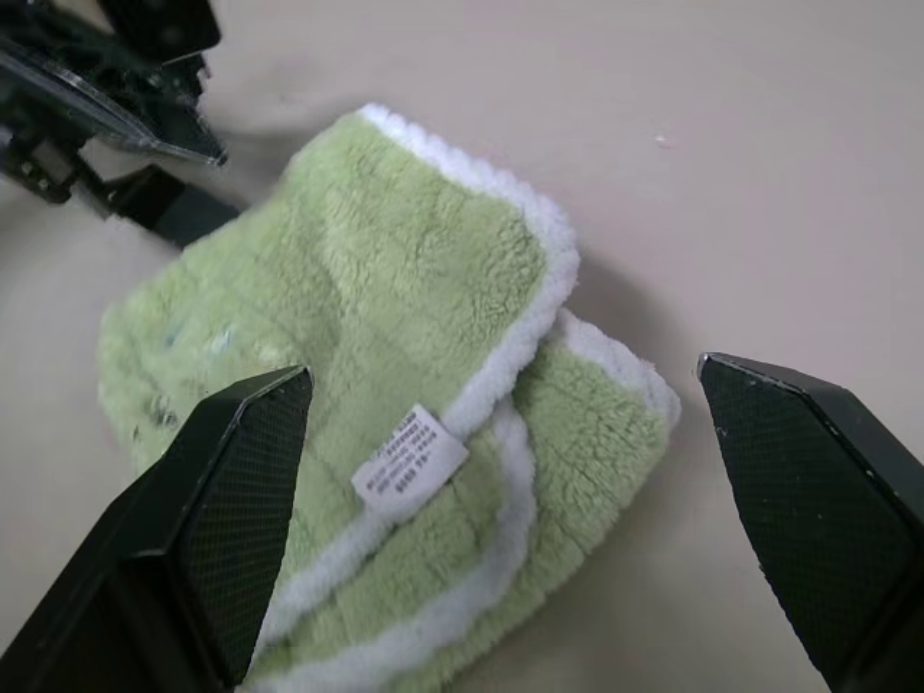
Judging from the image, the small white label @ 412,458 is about 1in long.
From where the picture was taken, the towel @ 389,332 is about 7in away.
